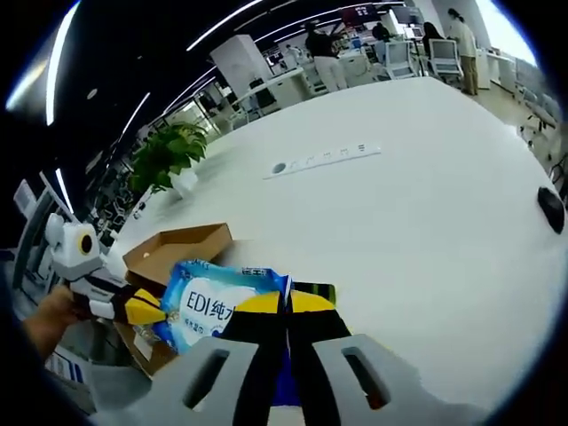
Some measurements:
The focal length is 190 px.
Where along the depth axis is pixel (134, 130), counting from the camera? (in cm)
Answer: 425.6 cm.
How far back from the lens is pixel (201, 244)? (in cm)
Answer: 27.3 cm.
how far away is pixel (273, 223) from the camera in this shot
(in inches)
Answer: 13.8 in.
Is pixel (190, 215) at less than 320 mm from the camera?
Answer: No.
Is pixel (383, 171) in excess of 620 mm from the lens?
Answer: No.
